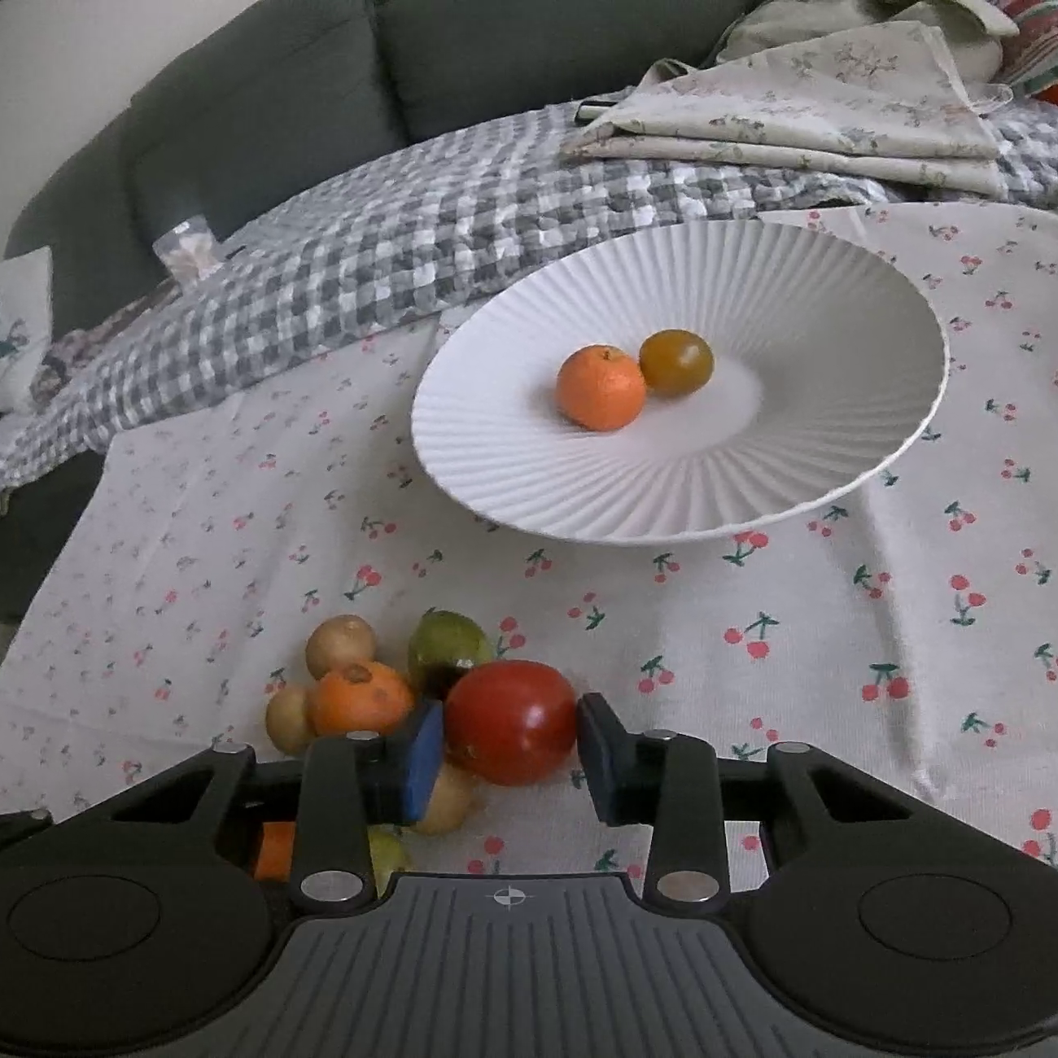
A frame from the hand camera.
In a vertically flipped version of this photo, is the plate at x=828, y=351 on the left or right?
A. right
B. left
A
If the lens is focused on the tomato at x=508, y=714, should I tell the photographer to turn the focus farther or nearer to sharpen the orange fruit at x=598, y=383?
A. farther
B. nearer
A
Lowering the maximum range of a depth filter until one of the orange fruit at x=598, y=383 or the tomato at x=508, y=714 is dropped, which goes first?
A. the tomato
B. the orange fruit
B
